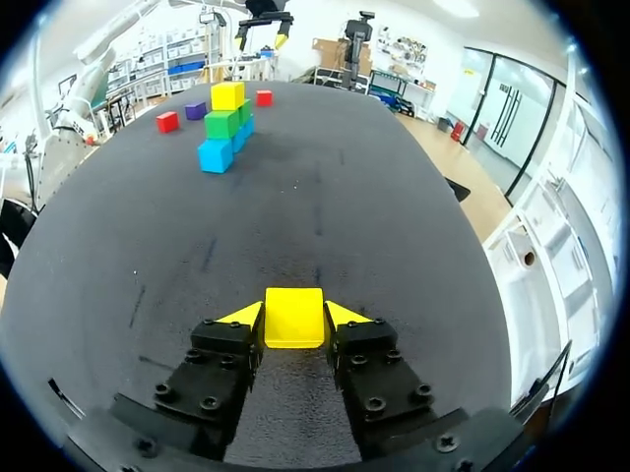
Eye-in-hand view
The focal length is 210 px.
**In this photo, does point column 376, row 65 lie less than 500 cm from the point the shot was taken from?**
Yep

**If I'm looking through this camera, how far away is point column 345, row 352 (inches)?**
About 2.5 in

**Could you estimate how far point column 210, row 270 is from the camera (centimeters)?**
About 13.9 cm

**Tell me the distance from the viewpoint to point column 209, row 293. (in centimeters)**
About 12.8 cm

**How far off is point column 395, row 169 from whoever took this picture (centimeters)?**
About 26.3 cm

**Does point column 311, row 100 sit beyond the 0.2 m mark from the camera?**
Yep

